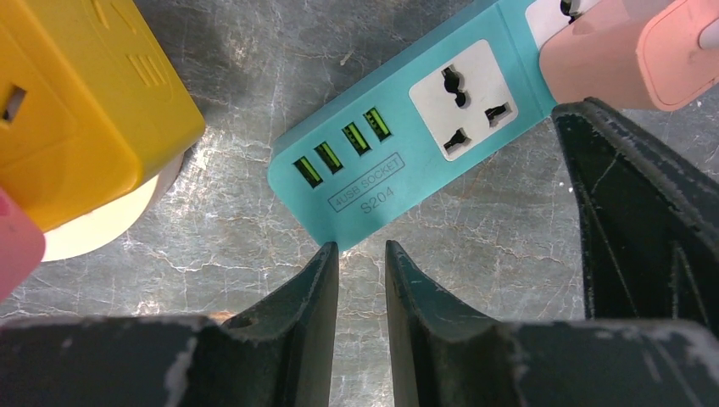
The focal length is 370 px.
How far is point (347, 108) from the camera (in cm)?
13.0
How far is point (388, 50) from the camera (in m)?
0.154
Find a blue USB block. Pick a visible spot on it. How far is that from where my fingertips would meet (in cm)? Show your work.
Where the fingertips would meet: at (360, 250), depth ≈ 14.9 cm
Blue USB block: at (453, 99), depth ≈ 13.5 cm
Forward = object depth - fingertip depth = 13.5 - 14.9 = -1.4 cm
Right of the fingertips ≈ 3.4 cm
Down from the fingertips ≈ -5.7 cm
Total distance = √(forward² + right² + down²) = √((-1.4)² + 3.4² + (-5.7)²) = 6.8 cm
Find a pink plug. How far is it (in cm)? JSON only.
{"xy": [632, 57], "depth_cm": 9.6}
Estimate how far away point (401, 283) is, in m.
0.099
